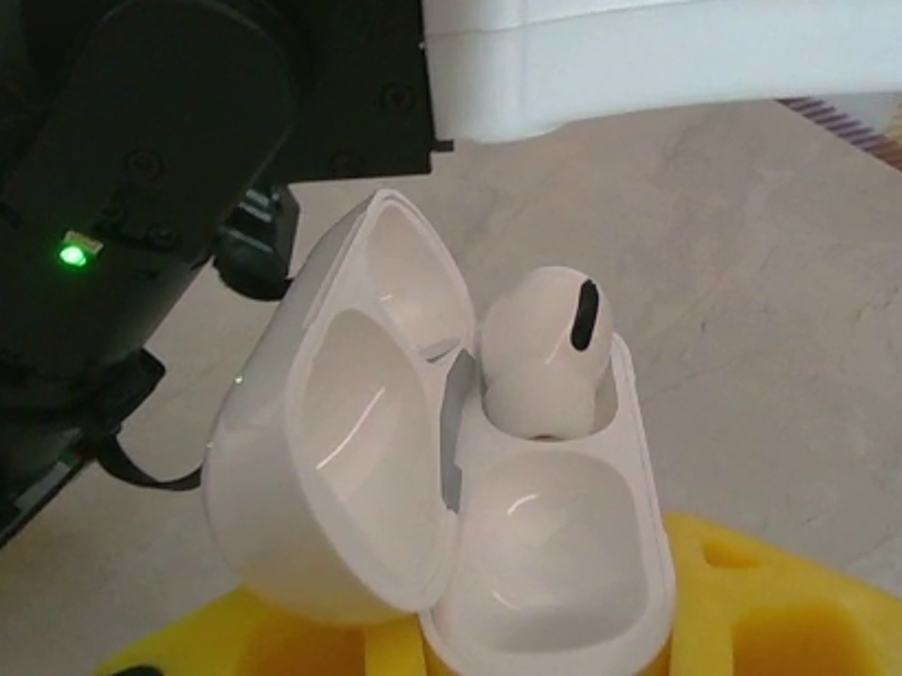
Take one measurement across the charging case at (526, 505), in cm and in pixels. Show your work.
Physical span ≈ 3.8 cm
Endpoints: (253, 351), (675, 589)
Span in pixels = sqrt((675 - 253)^2 + (589 - 351)^2) = 484 px
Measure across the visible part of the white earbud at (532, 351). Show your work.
Physical span ≈ 1.4 cm
Endpoints: (480, 348), (607, 356)
Span in pixels = sqrt((607 - 480)^2 + (356 - 348)^2) = 127 px
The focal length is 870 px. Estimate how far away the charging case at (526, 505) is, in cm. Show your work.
Depth = focal length * physical span / span in pixels = 870 * 3.8 / 484 = 6.8 cm
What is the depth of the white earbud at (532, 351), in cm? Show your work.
Depth = focal length * physical span / span in pixels = 870 * 1.4 / 127 = 9.6 cm
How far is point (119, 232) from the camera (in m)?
0.151
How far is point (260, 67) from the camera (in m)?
0.131
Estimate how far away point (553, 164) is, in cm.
57.4
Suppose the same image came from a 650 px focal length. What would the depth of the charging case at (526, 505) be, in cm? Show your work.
Depth = focal length * physical span / span in pixels = 650 * 3.8 / 484 = 5.1 cm
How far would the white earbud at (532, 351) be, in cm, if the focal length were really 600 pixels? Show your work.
Depth = focal length * physical span / span in pixels = 600 * 1.4 / 127 = 6.6 cm
